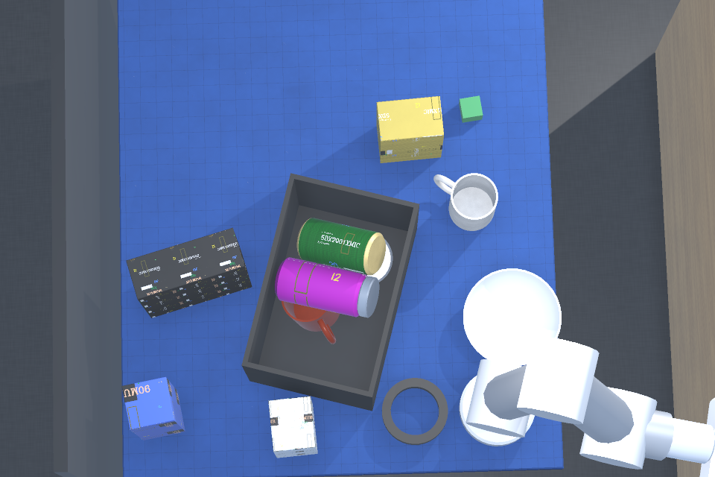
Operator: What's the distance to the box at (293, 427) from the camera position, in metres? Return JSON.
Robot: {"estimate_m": 3.43}
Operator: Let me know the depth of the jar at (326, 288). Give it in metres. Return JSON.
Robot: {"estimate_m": 3.40}
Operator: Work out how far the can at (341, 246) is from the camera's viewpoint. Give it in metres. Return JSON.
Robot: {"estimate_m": 3.39}
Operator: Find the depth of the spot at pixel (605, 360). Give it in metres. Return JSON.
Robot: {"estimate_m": 4.44}
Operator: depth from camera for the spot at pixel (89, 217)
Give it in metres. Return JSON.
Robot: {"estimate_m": 3.51}
